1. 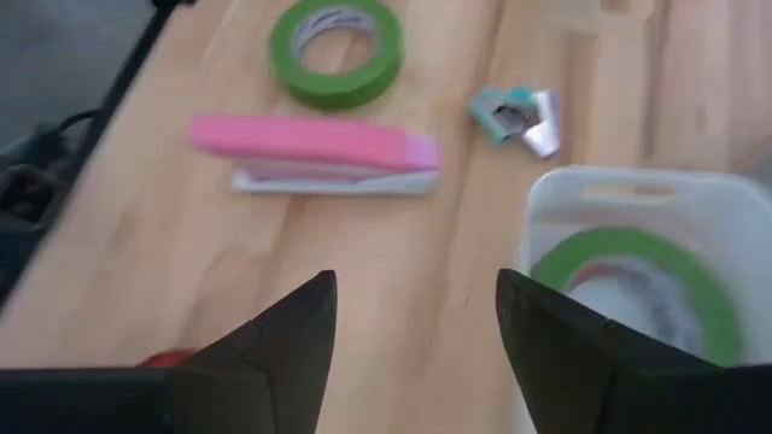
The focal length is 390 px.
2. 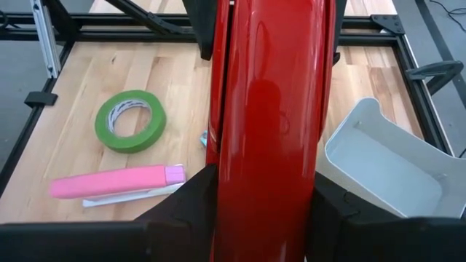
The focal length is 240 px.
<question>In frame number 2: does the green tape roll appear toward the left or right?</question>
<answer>Left.</answer>
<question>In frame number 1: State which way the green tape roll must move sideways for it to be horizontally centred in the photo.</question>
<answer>Left.</answer>
